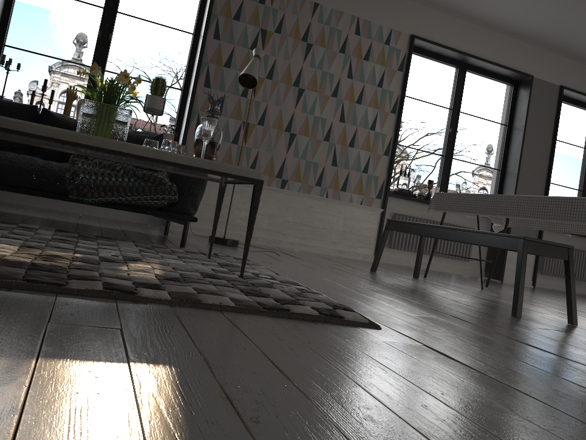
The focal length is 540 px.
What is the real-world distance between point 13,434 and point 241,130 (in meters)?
4.84

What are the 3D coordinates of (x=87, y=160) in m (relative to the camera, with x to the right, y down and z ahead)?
(-1.34, -0.39, 3.49)

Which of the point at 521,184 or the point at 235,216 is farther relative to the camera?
the point at 521,184

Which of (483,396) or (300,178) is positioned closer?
(483,396)

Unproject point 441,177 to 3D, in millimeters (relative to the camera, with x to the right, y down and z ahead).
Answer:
(1804, -515, 6501)

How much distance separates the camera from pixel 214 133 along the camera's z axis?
2836mm

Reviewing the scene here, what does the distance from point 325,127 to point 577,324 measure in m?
3.27

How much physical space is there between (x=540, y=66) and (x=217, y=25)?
4183mm

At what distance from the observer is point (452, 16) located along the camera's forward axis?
6177mm

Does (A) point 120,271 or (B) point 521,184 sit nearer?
(A) point 120,271

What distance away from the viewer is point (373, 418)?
3.23 feet

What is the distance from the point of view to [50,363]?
97cm

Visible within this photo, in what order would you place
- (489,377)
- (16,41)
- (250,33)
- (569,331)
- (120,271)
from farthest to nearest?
(16,41) > (250,33) > (569,331) > (120,271) > (489,377)

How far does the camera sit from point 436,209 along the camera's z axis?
4866 millimetres

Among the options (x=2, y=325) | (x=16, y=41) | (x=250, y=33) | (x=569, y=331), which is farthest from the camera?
(x=16, y=41)

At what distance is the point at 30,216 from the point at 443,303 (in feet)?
9.48

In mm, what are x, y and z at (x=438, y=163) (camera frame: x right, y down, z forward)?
(11658, -4516, 42806)

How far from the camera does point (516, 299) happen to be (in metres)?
3.03

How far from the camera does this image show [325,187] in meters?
5.75

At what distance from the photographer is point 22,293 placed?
4.77 ft

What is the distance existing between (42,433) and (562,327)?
9.45ft

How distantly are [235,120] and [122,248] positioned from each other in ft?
9.28

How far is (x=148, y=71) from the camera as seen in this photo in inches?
1359
